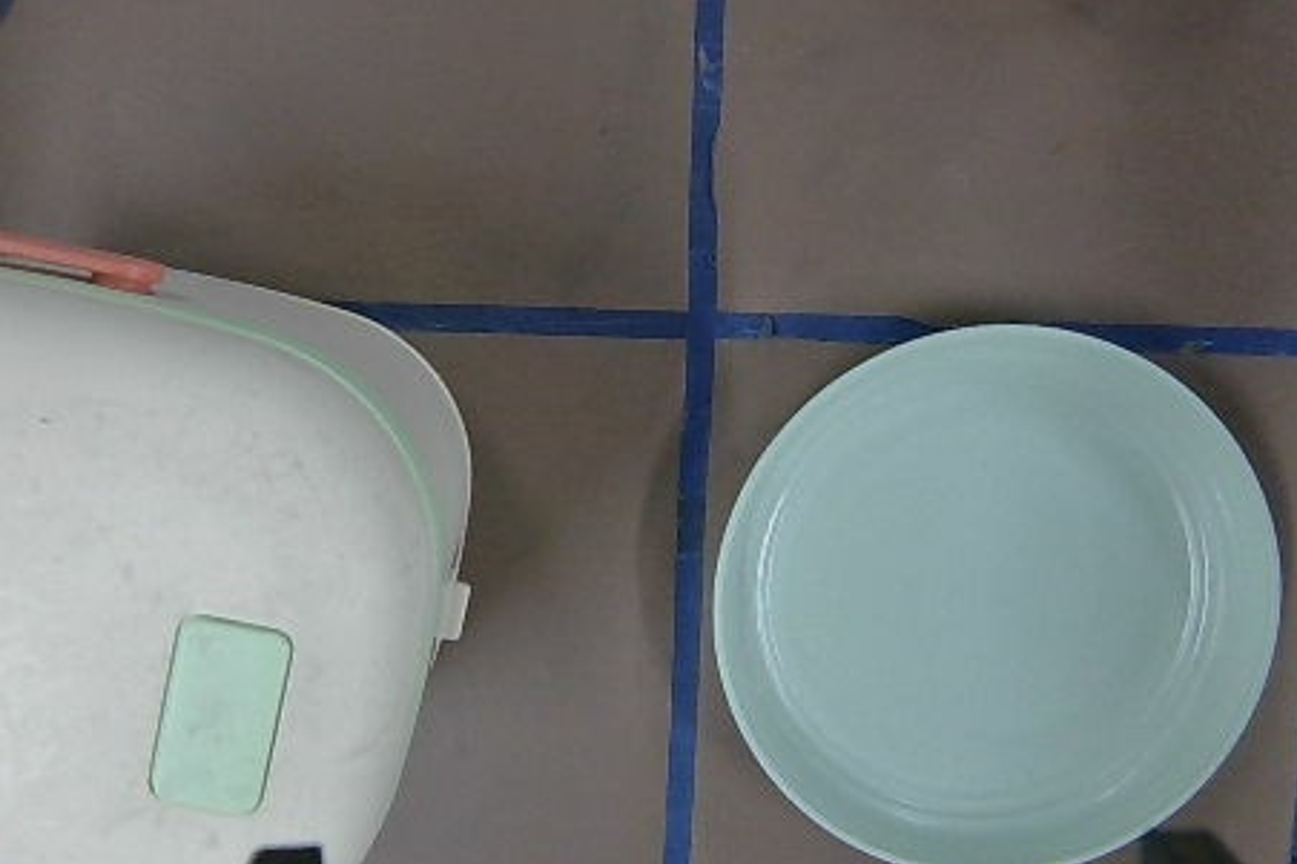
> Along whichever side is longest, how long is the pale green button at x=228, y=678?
I'd put the pale green button at x=228, y=678 at 4.5 cm.
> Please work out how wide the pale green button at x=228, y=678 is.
Somewhere near 2.5 cm.
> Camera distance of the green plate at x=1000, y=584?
Depth: 48.7 cm.
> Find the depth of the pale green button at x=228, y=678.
Maybe 30.3 cm.
